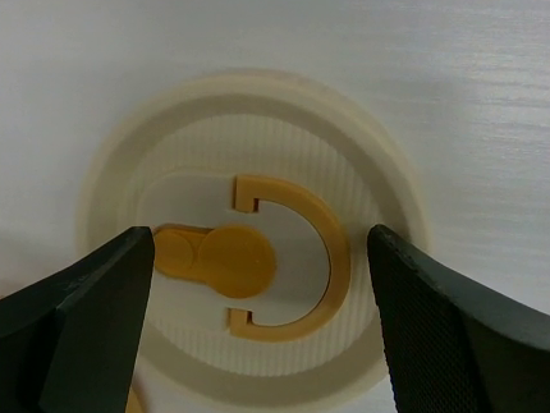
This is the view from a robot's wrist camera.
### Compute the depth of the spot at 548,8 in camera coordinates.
~13.6 cm

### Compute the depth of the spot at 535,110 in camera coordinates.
~14.5 cm

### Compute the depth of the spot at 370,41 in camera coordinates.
~14.8 cm

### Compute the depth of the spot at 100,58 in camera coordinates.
~16.5 cm

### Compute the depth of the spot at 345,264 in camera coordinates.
~15.3 cm

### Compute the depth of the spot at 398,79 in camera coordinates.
~14.9 cm

